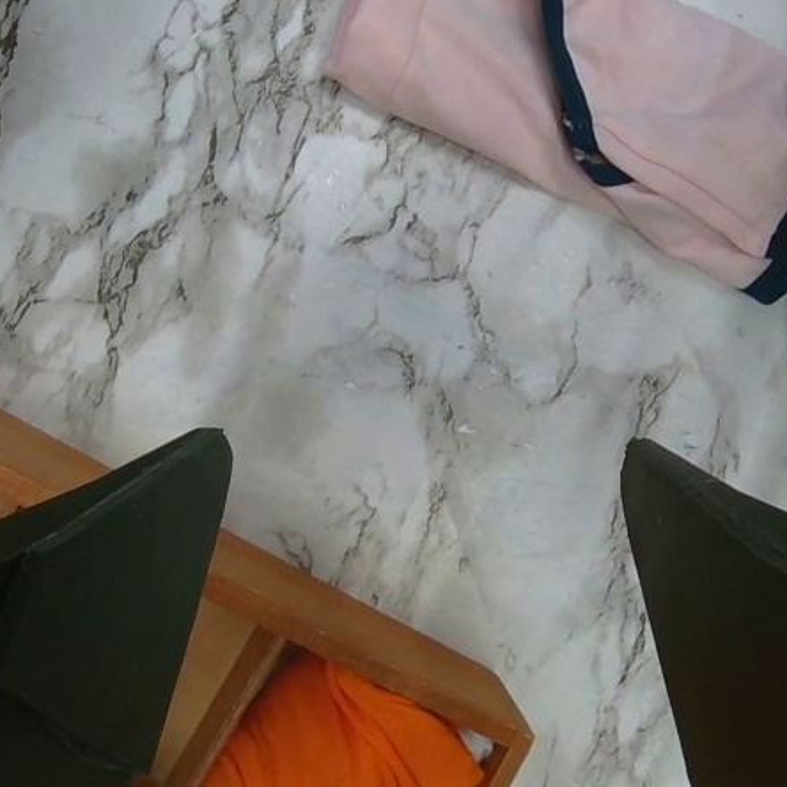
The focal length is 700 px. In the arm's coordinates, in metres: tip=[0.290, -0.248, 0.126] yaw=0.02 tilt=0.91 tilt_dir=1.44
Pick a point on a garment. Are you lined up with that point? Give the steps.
Garment: at (536, 50)
Going straight down, the gripper lands at: (374, 427)
Error right in the image ≈ 0.059 m
Error up in the image ≈ 0.139 m
Image right, in the arm's axes = (cos(yaw), sin(yaw)) = (cos(0.02), sin(0.02)) = (1.000, 0.020)
Image up, in the arm's axes = (-sin(yaw), cos(yaw)) = (-0.020, 1.000)
Move = error right · image right + error up · image up = 0.059 · (1.000, 0.020) + 0.139 · (-0.020, 1.000) = (0.056, 0.140) m
Target = tip + move = (0.290, -0.248) + (0.056, 0.140) = (0.346, -0.108) m
Length of the move = √(0.056² + 0.140²) = 0.151 m
Lined up (within 0.02 m)? 0.151 ≥ 0.02, so no
